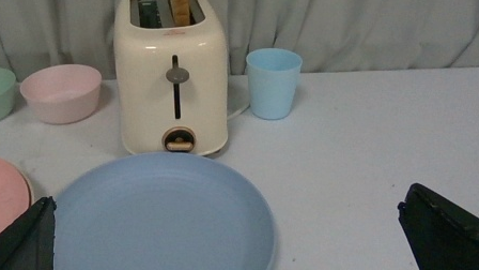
> Does the TCP fall short of the blue plate at (155, 238) after 450mm along its heading? Return a boolean.
false
> to point at the blue plate at (155, 238) how must the gripper move in left right and up down
No need to be exact.
30mm to the left, 261mm down
